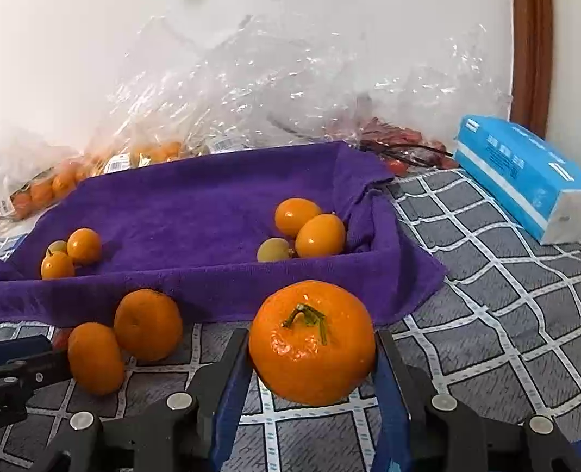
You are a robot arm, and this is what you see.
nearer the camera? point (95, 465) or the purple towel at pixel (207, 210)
point (95, 465)

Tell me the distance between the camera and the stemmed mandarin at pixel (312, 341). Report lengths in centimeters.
About 9.6 cm from the camera.

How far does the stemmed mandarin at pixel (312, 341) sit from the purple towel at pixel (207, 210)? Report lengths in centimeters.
They're about 24.7 cm apart.

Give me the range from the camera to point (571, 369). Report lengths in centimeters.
I'd say 12.4 cm.

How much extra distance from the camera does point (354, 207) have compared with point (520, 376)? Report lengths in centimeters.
That's about 12.4 cm.

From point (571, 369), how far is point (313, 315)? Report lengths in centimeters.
Estimated: 15.5 cm.

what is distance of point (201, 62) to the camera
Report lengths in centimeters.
It's 40.4 cm away.

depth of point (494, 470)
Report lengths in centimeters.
Depth: 5.6 cm.

